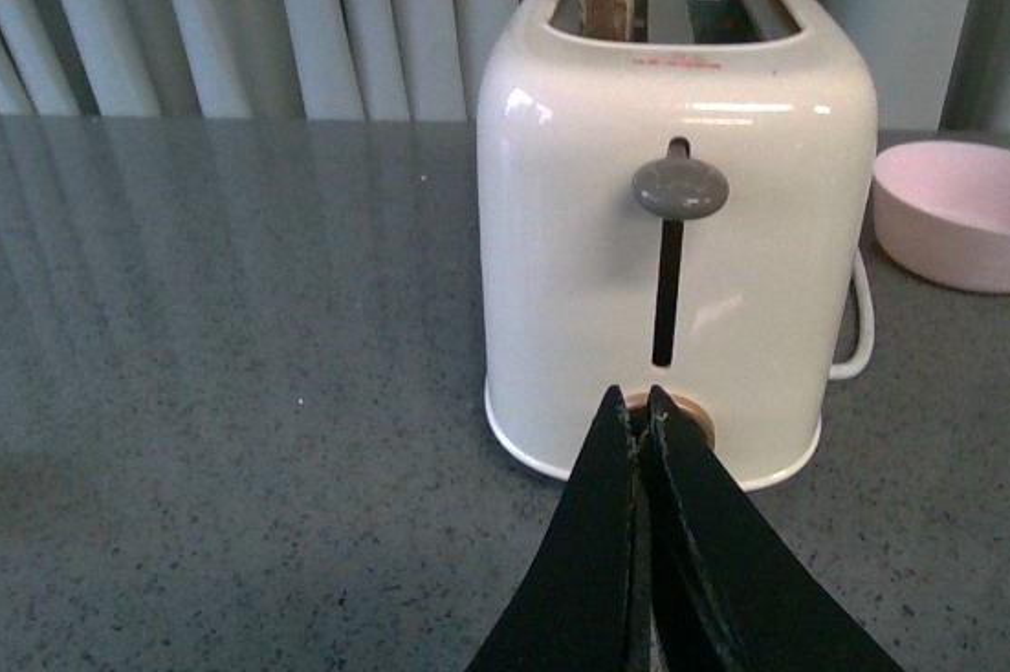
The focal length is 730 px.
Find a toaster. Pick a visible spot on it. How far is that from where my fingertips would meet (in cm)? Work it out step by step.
Where the fingertips would meet: pixel (617, 397), depth ≈ 10.2 cm
Toaster: pixel (673, 178), depth ≈ 17.9 cm
Ahead = object depth − fingertip depth = 17.9 − 10.2 = 7.7 cm
Right of the fingertips ≈ 2.1 cm
Down from the fingertips ≈ -3.7 cm
Total distance = √(ahead² + right² + down²) = √(7.7² + 2.1² + (-3.7)²) = 8.8 cm
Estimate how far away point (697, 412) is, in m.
0.232
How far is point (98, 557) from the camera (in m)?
0.254
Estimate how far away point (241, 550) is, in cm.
25.6
